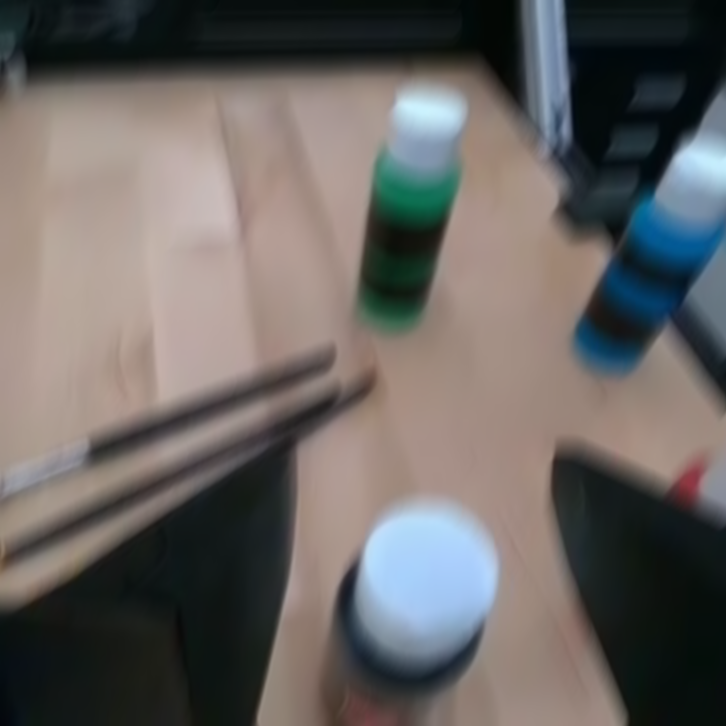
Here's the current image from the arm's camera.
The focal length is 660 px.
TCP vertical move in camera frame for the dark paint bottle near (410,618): Down.
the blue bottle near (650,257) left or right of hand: Right.
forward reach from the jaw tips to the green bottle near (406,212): 0.161 metres.
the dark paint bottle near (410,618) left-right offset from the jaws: Left by 0.002 metres.
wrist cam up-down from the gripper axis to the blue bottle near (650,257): Up by 0.010 metres.
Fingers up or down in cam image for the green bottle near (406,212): Up.
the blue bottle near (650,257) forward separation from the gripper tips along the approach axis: 0.156 metres.
